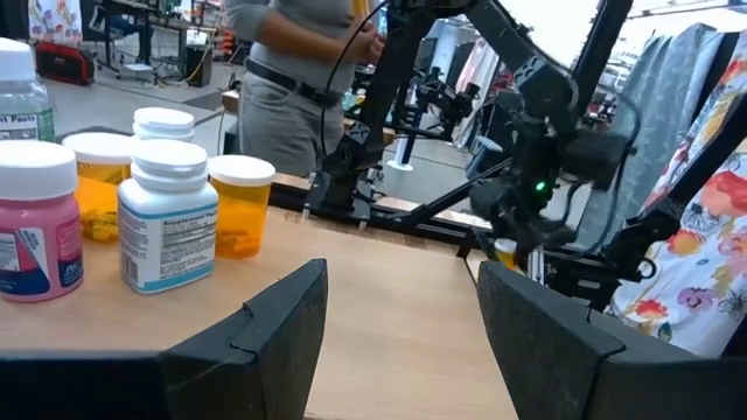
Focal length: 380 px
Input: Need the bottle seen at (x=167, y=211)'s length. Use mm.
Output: Roughly 90 mm.
